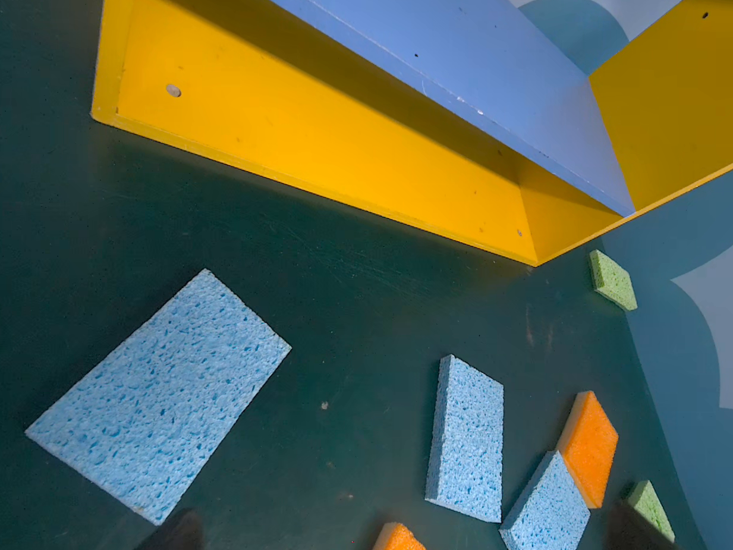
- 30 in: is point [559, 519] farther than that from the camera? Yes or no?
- no
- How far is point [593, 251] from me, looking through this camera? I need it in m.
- 0.645 m
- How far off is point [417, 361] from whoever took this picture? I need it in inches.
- 14.1 in
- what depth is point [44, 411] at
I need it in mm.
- 214 mm
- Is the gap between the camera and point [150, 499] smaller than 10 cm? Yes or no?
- no
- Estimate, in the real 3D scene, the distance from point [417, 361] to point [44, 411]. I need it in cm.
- 25.3 cm
